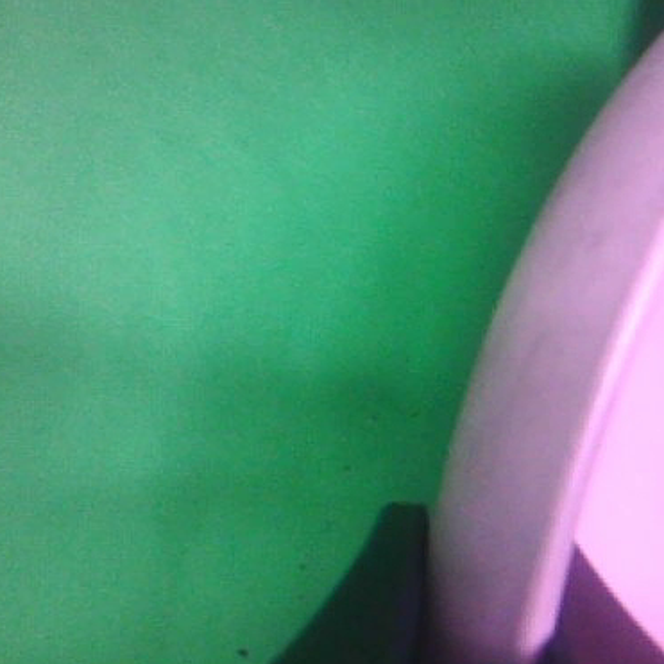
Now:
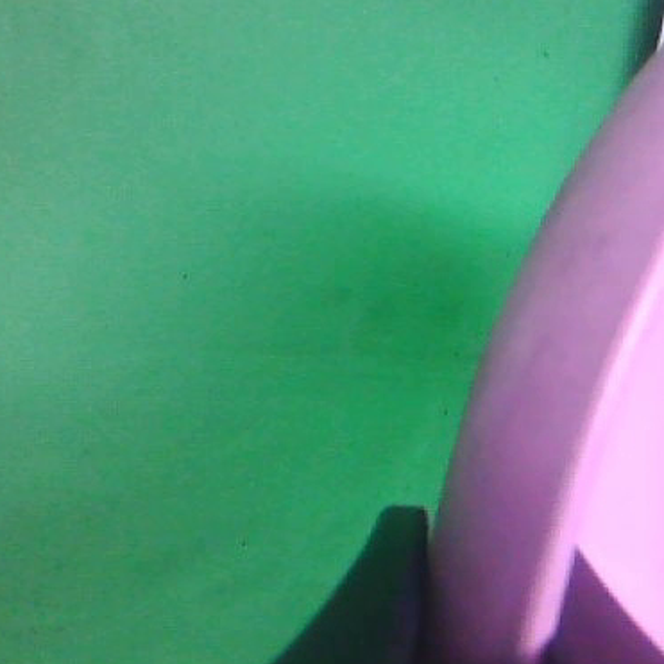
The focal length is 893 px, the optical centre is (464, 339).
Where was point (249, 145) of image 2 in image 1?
out of view
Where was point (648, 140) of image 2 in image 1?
moved
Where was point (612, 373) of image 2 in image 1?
moved
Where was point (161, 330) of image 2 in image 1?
out of view
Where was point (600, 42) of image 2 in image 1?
hidden
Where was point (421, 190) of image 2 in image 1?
out of view
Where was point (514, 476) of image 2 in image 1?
moved
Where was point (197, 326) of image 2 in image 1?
out of view
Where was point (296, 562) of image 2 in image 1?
out of view
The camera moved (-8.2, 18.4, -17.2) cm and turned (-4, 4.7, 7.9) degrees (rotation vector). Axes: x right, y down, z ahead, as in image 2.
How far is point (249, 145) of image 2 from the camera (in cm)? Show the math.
Same point in image 1: out of view, so can't triangulate
Depth by eye: about 28.8 cm
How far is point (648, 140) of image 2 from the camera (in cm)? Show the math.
Same point in image 1: it moved, so can't triangulate
Depth by eye: about 9.4 cm
